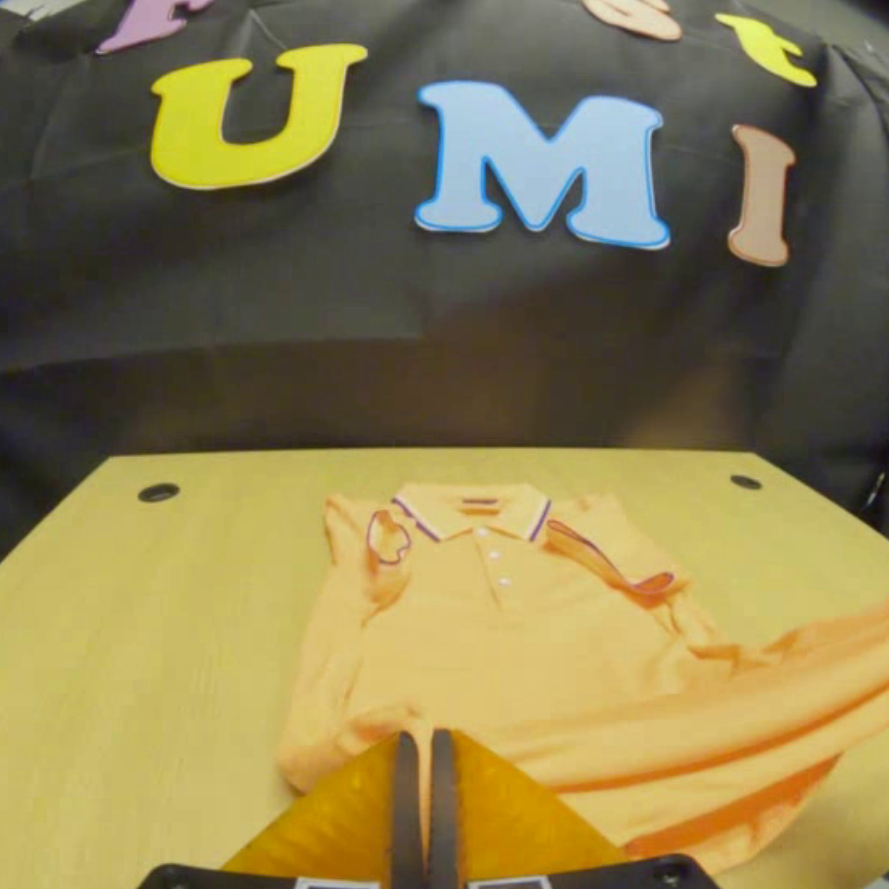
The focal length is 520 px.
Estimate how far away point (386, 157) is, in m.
0.606
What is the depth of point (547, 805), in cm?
9.8
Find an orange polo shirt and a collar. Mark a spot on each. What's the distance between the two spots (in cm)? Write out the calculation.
Orange polo shirt: pixel (510, 623), depth ~ 41.9 cm
Collar: pixel (446, 505), depth ~ 61.4 cm
Gap across the image ~ 12.3 cm
Depth gap = 61.4 - 41.9 = 19.5 cm
Total distance = sqrt(gap across the image**2 + depth gap**2) = sqrt(12.3**2 + 19.5**2) = 23.1 cm
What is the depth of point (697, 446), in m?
0.884
